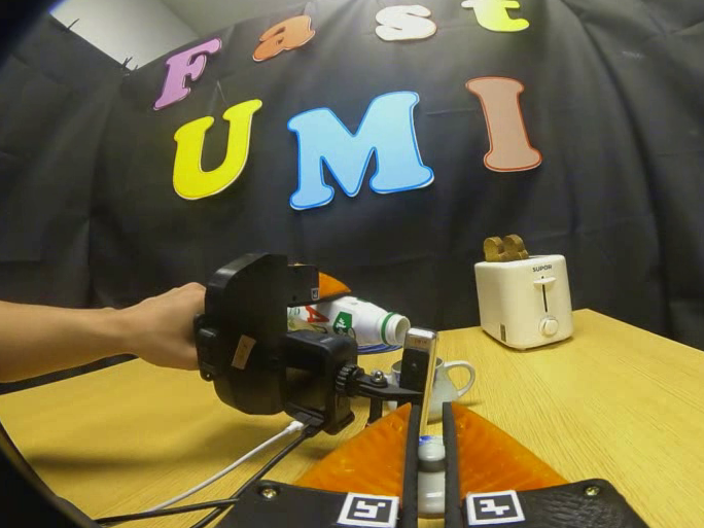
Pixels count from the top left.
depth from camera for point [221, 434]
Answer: ~0.325m.
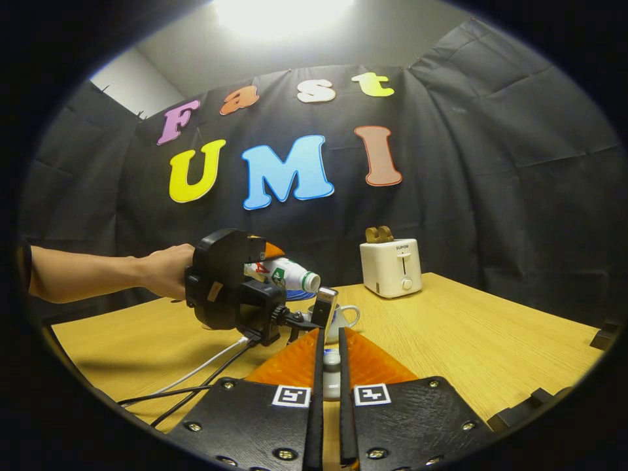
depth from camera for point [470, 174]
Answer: ~0.552m.
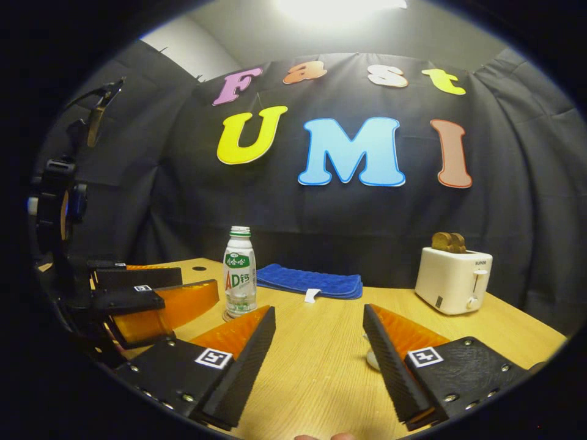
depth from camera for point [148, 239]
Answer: ~0.764m.
